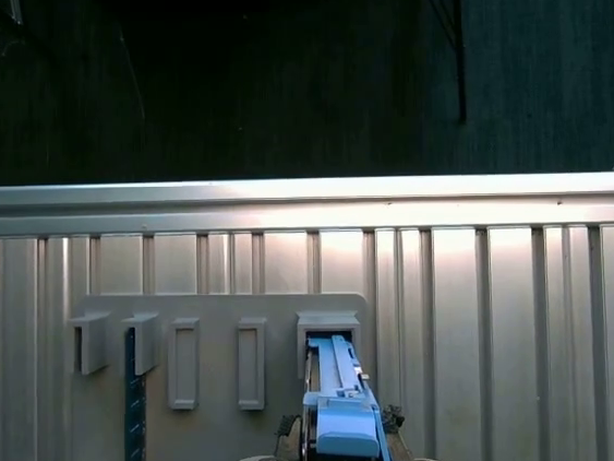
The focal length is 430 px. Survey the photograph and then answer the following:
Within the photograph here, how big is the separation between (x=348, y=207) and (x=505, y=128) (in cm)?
96.0

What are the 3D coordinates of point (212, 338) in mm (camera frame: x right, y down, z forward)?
(-65, 74, 293)

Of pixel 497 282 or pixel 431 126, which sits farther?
pixel 431 126

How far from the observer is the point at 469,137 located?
1.10 metres

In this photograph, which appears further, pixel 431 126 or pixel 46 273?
pixel 431 126

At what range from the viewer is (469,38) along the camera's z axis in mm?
1123

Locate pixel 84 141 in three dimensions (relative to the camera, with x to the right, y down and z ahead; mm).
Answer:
(-588, -235, 1136)

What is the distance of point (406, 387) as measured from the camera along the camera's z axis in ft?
0.97

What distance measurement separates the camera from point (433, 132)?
110.7 cm

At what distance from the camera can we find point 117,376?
0.29m

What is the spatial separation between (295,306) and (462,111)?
38.45 inches

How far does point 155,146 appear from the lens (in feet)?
3.70

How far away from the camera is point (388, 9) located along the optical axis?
1132 mm

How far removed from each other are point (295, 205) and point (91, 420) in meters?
0.21

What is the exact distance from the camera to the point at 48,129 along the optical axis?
3.744ft

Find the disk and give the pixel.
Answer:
[337,383]

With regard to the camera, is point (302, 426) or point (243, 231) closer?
point (302, 426)

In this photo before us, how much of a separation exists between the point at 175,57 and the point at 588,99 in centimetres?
107.5
